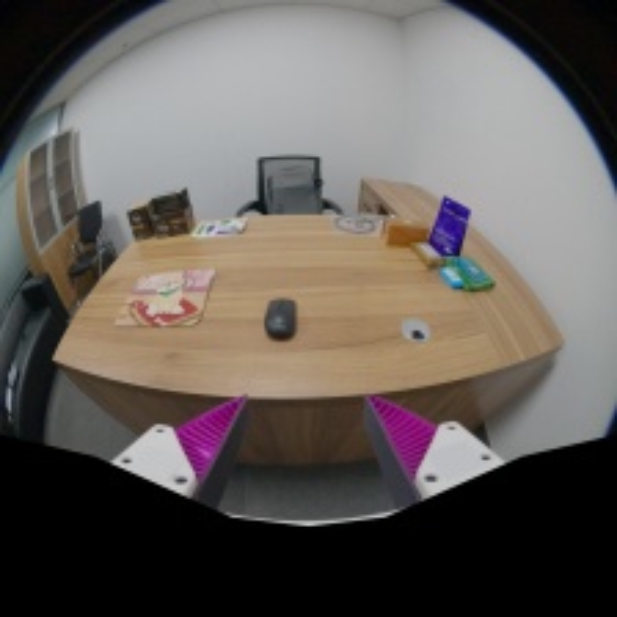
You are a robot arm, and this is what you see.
1. How far away does the surface at [194, 268] sit from the point where this was shot?
24.7 inches
2. Given 10 inches, is the surface at [268, 375] nearer the camera than that?
no
3. how far between the surface at [194, 268] and the surface at [271, 417]
18.0 inches
4. How far from the camera would you say the surface at [309, 378] is?
15.6 inches
5. Tell me how far into the scene the surface at [425, 180] sits, measured from the camera.
56.7 inches
